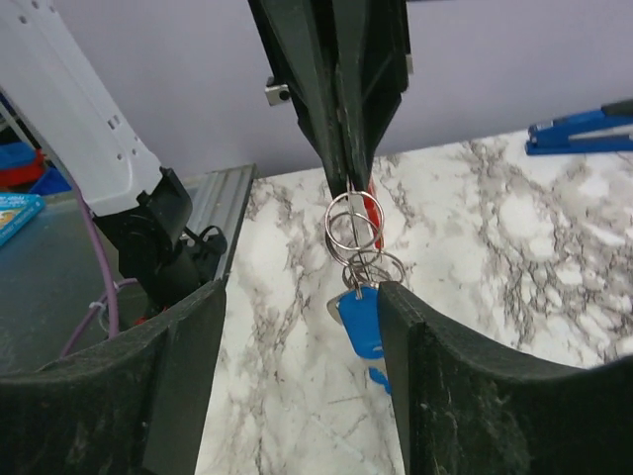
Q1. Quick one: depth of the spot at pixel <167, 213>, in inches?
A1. 14.9

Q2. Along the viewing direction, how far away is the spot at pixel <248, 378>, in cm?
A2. 35.9

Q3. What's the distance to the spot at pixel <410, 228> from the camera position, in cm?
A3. 46.8

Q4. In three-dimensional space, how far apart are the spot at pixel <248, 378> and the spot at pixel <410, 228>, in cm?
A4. 25.1

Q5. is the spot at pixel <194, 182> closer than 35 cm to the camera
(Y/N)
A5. N

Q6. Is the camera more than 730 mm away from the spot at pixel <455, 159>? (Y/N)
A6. N

